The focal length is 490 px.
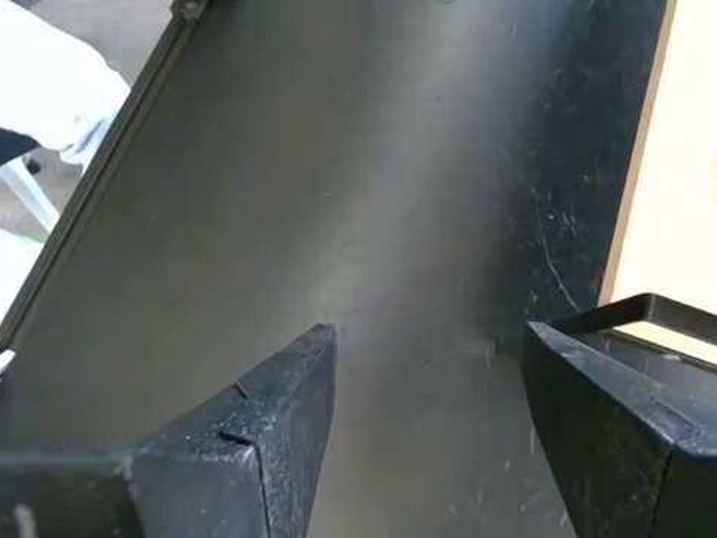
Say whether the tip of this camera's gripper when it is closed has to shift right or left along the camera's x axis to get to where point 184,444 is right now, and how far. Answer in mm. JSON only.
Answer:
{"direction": "left", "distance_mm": 40}

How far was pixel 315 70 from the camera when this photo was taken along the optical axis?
15.00 inches

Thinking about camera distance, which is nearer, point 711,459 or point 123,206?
point 711,459

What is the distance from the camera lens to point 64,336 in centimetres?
33.9

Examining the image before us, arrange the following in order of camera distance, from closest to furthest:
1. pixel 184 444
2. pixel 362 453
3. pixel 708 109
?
1. pixel 184 444
2. pixel 708 109
3. pixel 362 453

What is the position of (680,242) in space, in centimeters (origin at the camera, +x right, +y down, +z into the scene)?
(14.0, -1.1, 20.0)

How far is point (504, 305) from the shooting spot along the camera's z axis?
0.341m

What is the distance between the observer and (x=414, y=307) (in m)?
0.342

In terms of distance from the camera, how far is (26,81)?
714 millimetres

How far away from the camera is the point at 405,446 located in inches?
12.68

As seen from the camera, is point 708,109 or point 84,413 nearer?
point 708,109

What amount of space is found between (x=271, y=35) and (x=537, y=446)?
364 mm

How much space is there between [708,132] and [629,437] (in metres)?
0.215

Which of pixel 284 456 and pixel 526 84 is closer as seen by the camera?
pixel 284 456

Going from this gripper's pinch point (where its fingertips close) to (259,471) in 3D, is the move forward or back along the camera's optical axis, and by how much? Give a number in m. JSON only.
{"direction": "back", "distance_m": 0.048}

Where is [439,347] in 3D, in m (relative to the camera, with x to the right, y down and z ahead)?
(0.057, 0.054, 0.335)

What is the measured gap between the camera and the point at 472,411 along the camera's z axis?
1.068ft

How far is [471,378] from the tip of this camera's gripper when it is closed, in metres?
0.237

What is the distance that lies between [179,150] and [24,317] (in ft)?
0.505

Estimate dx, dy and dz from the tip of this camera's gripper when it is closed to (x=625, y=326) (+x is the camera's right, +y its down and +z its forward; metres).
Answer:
(0.086, 0.004, 0.075)

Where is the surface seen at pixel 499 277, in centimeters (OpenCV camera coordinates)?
(10.2, 0.6, 34.5)

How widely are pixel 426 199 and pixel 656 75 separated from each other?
0.168 meters

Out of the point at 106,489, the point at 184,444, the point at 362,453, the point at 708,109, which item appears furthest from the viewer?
the point at 362,453

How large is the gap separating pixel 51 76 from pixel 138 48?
2.513ft

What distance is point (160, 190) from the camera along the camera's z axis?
360mm

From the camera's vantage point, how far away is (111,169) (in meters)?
0.364

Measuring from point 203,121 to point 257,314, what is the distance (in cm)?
15.1
